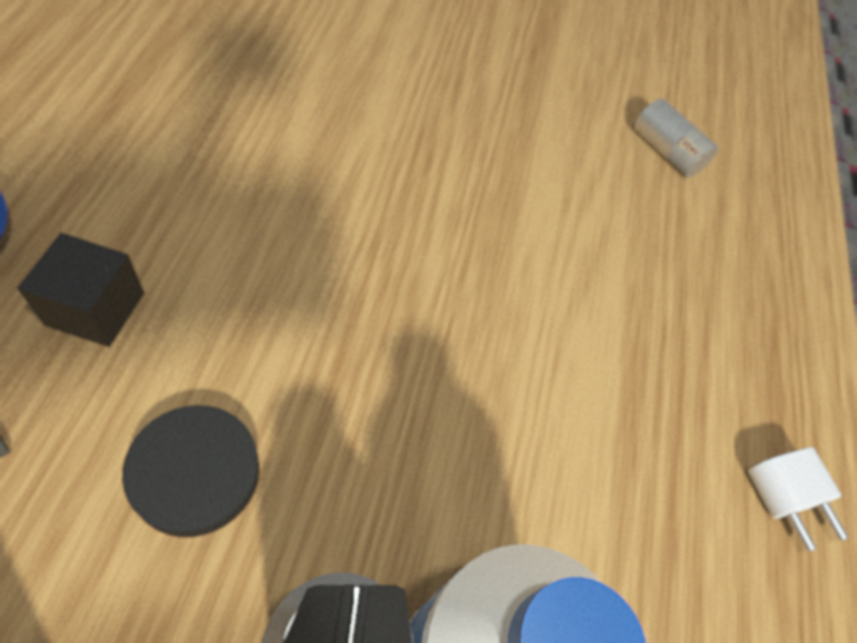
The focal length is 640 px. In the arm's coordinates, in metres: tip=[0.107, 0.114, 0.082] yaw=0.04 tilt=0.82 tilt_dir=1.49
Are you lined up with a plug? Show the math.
Plug: at (797, 489)
Spot straight below the gripper: (344, 629)
Error right in the image ≈ 0.208 m
Error up in the image ≈ 0.069 m
Image right, in the arm's axes = (cos(yaw), sin(yaw)) = (cos(0.04), sin(0.04)) = (0.999, 0.040)
Image up, in the arm's axes = (-sin(yaw), cos(yaw)) = (-0.040, 0.999)
Move = error right × image right + error up × image up = 0.208 × (0.999, 0.040) + 0.069 × (-0.040, 0.999) = (0.205, 0.077) m
Target = tip + move = (0.107, 0.114) + (0.205, 0.077) = (0.312, 0.191) m
Length of the move = √(0.205² + 0.077²) = 0.219 m
Lined up (within 0.02 m)? 0.219 ≥ 0.02, so no
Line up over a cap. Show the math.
Cap: at (190, 470)
Spot straight below the gripper: (344, 629)
Error right in the image ≈ -0.065 m
Error up in the image ≈ 0.068 m
Image right, in the arm's axes = (cos(yaw), sin(yaw)) = (cos(0.04), sin(0.04)) = (0.999, 0.040)
Image up, in the arm's axes = (-sin(yaw), cos(yaw)) = (-0.040, 0.999)
Move = error right × image right + error up × image up = -0.065 × (0.999, 0.040) + 0.068 × (-0.040, 0.999) = (-0.068, 0.065) m
Target = tip + move = (0.107, 0.114) + (-0.068, 0.065) = (0.039, 0.179) m
Length of the move = √((-0.068)² + 0.065²) = 0.094 m
Already lined up (within 0.02 m)? 0.094 ≥ 0.02, so no
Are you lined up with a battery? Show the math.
Battery: at (675, 138)
Spot straight below the gripper: (344, 629)
Error right in the image ≈ 0.195 m
Error up in the image ≈ 0.295 m
Image right, in the arm's axes = (cos(yaw), sin(yaw)) = (cos(0.04), sin(0.04)) = (0.999, 0.040)
Image up, in the arm's axes = (-sin(yaw), cos(yaw)) = (-0.040, 0.999)
Move = error right × image right + error up × image up = 0.195 × (0.999, 0.040) + 0.295 × (-0.040, 0.999) = (0.183, 0.303) m
Target = tip + move = (0.107, 0.114) + (0.183, 0.303) = (0.290, 0.417) m
Length of the move = √(0.183² + 0.303²) = 0.354 m
Lined up (within 0.02 m)? 0.354 ≥ 0.02, so no
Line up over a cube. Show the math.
Cube: at (83, 290)
Spot straight below the gripper: (344, 629)
Error right in the image ≈ -0.121 m
Error up in the image ≈ 0.141 m
Image right, in the arm's axes = (cos(yaw), sin(yaw)) = (cos(0.04), sin(0.04)) = (0.999, 0.040)
Image up, in the arm's axes = (-sin(yaw), cos(yaw)) = (-0.040, 0.999)
Move = error right × image right + error up × image up = -0.121 × (0.999, 0.040) + 0.141 × (-0.040, 0.999) = (-0.127, 0.136) m
Target = tip + move = (0.107, 0.114) + (-0.127, 0.136) = (-0.020, 0.250) m
Length of the move = √((-0.127)² + 0.136²) = 0.186 m
Already lined up (within 0.02 m)? 0.186 ≥ 0.02, so no
